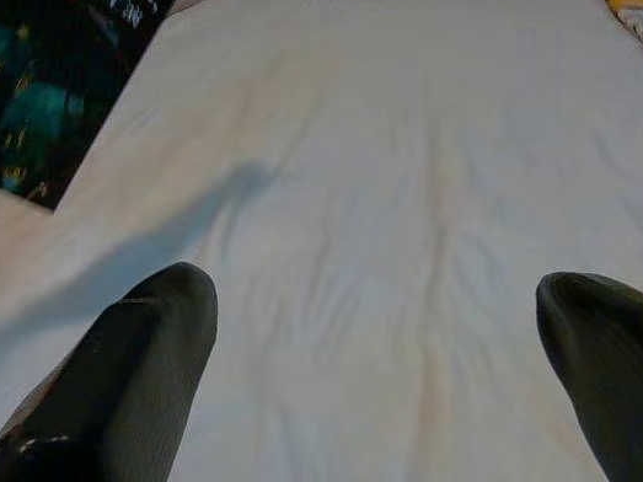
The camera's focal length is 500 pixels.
sensor-to-surface at (x=441, y=271) distance (cm): 32
the surface at (x=630, y=205) depth (cm): 37
camera depth of the surface at (x=209, y=126) (cm): 52
camera range to the surface at (x=161, y=290) (cm): 9
3D dist the surface at (x=441, y=271) to the surface at (x=579, y=96) (cm): 35
the surface at (x=143, y=160) distance from lens (cm): 46
the surface at (x=579, y=96)-the surface at (x=365, y=255) closer to camera: surface at (x=365, y=255)
line length the surface at (x=630, y=205) to the surface at (x=143, y=160) (cm): 41
